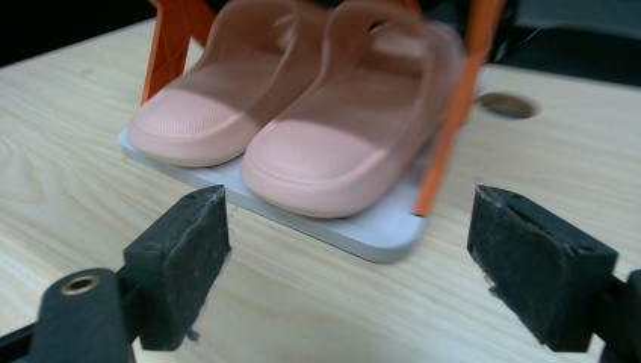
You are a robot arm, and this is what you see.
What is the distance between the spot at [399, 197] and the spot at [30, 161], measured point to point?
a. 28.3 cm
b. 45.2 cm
a
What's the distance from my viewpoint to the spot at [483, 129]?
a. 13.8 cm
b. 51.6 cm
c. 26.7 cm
c
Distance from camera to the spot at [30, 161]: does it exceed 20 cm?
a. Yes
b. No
a
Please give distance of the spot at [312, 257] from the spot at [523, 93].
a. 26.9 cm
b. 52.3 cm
a
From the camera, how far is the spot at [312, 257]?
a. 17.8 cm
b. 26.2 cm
a
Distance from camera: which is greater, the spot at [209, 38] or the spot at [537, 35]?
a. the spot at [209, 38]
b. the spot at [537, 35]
b
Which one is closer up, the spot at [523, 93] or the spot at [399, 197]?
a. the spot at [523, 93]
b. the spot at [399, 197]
b
